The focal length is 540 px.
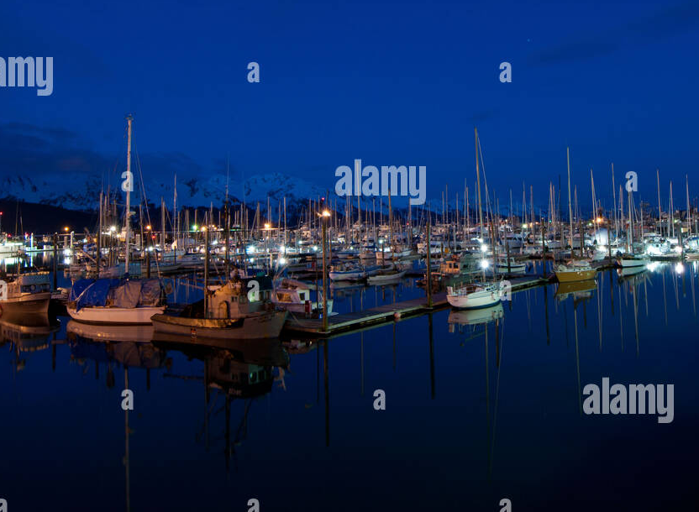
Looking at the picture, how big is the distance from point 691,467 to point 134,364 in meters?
25.2

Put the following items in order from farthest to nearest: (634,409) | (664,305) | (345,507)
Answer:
(664,305), (634,409), (345,507)

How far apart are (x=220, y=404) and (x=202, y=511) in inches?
338

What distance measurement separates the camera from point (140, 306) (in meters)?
37.4

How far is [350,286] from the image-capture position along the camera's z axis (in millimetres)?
60326

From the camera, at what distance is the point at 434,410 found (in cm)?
2048

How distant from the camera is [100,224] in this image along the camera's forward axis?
207 ft

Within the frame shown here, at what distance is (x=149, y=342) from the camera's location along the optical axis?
3468cm

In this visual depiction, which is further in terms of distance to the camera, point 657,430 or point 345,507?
point 657,430

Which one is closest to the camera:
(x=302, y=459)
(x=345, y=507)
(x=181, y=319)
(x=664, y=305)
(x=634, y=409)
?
(x=345, y=507)

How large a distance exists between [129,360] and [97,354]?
303cm

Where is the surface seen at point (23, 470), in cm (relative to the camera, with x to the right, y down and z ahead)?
(-945, 621, 1685)

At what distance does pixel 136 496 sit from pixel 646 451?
557 inches

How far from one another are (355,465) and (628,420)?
32.2 ft

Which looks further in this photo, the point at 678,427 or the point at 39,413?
the point at 39,413

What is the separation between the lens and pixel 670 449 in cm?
1586

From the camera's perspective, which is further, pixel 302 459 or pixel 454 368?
pixel 454 368

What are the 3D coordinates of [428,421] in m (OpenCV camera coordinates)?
(2.83, 5.80, 19.37)

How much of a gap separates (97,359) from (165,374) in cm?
639

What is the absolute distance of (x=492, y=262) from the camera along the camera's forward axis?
2742 inches

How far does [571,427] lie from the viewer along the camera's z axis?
719 inches

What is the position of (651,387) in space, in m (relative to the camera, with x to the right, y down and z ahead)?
(12.48, 5.42, 22.11)

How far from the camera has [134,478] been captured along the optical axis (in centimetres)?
1586
